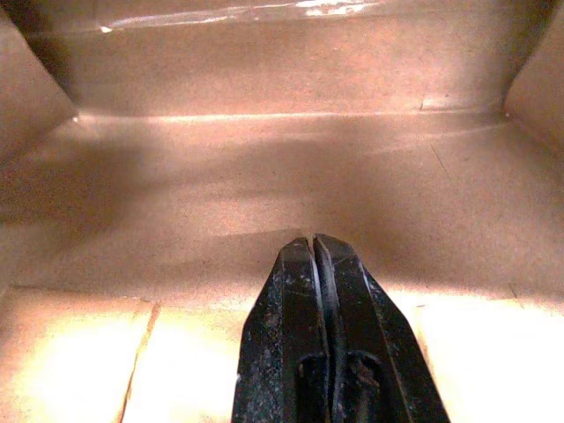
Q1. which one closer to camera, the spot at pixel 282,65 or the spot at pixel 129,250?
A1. The spot at pixel 129,250

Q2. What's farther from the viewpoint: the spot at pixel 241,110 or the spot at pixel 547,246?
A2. The spot at pixel 241,110

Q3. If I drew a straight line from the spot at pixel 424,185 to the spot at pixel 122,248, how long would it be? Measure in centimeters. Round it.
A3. 11 centimeters

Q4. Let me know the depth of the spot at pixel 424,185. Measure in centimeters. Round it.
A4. 13 centimeters

